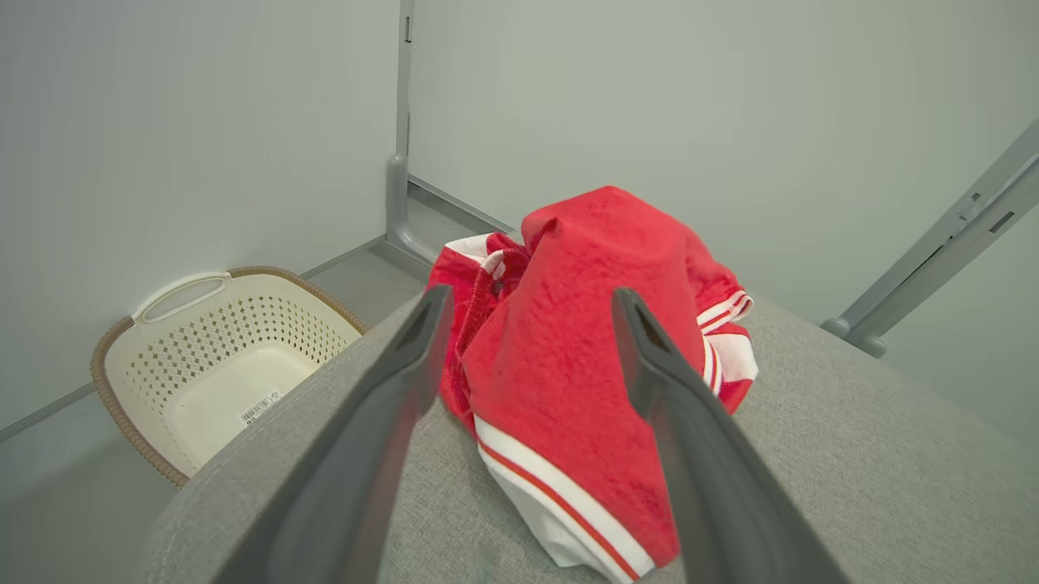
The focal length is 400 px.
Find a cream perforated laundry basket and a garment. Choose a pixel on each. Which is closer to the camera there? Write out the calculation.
Cream perforated laundry basket: pixel (219, 349), depth ≈ 56.6 cm
Garment: pixel (567, 365), depth ≈ 19.1 cm
Comparison: 19.1 < 56.6
Closer to the camera: garment
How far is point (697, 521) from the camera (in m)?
0.06
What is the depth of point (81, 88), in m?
0.32
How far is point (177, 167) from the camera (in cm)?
41.6
